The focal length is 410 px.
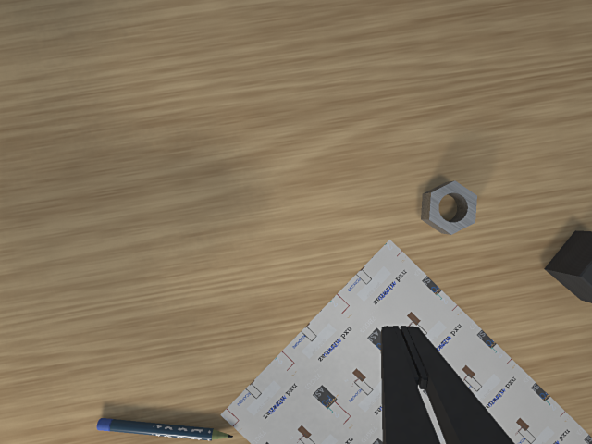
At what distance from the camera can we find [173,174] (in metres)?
0.344

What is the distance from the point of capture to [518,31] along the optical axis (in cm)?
35.3

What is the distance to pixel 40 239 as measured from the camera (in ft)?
1.118

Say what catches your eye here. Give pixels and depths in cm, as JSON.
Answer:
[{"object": "pen", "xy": [160, 429], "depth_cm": 33.9}, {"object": "nut", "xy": [462, 207], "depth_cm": 34.2}]

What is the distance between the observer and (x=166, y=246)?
34.5 centimetres

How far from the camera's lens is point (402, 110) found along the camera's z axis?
0.350 meters

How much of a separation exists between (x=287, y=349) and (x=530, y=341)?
0.215 metres

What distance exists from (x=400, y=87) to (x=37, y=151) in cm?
31.0

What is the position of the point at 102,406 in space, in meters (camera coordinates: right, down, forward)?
(-0.165, 0.157, 0.346)

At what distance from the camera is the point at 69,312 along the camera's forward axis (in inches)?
13.51

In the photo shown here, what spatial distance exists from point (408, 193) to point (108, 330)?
0.922ft

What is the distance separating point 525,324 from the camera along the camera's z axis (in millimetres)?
358

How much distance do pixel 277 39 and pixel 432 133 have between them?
0.507ft

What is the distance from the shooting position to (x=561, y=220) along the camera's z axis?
35.8 cm

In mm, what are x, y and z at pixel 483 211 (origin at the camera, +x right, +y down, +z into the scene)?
(163, -9, 355)
